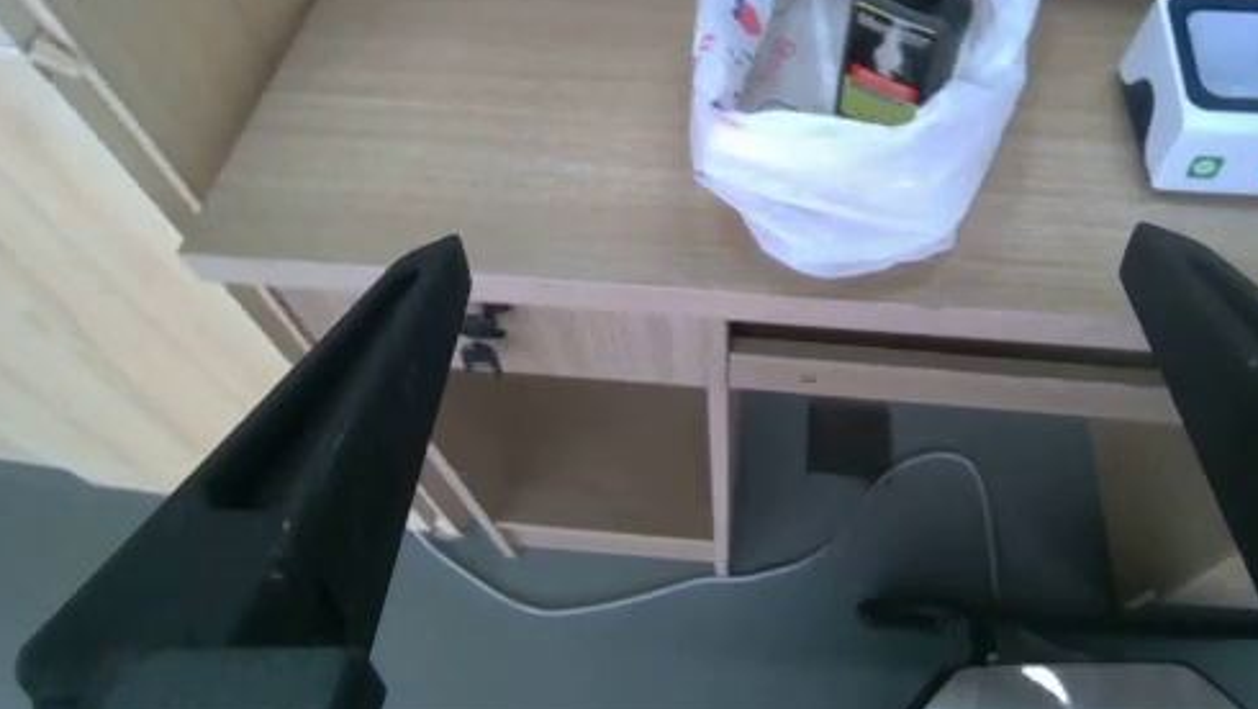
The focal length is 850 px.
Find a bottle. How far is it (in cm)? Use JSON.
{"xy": [910, 8], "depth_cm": 45.9}
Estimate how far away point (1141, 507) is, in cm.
100.8
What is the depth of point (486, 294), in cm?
49.1
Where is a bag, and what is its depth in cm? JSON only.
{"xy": [848, 191], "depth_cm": 43.2}
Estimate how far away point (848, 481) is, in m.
1.153
